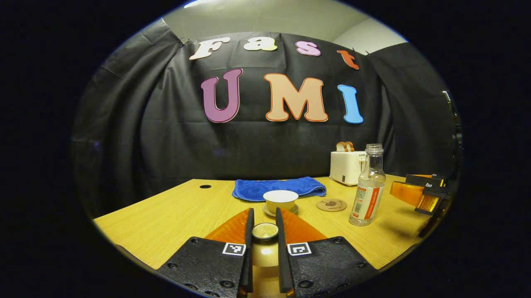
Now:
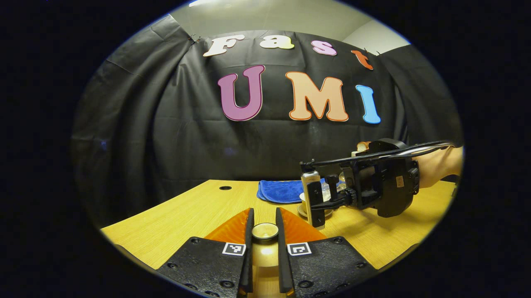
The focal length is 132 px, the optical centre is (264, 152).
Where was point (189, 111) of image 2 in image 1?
[174, 113]
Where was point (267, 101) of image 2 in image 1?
[246, 103]
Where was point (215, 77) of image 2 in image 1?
[198, 80]
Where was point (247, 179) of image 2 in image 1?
[227, 179]
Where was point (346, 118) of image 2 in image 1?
[325, 118]
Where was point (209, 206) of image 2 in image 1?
[187, 202]
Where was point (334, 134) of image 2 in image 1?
[313, 134]
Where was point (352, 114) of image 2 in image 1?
[332, 114]
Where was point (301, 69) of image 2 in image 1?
[281, 70]
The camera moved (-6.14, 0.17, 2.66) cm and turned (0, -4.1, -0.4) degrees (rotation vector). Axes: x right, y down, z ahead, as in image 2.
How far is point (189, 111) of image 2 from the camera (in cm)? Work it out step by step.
In image 1: (174, 113)
Lens distortion: too large to triangulate
Depth by eye ≈ 61.1 cm
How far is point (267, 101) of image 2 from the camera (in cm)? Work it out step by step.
In image 1: (246, 103)
Lens distortion: too large to triangulate
Depth by eye ≈ 61.5 cm
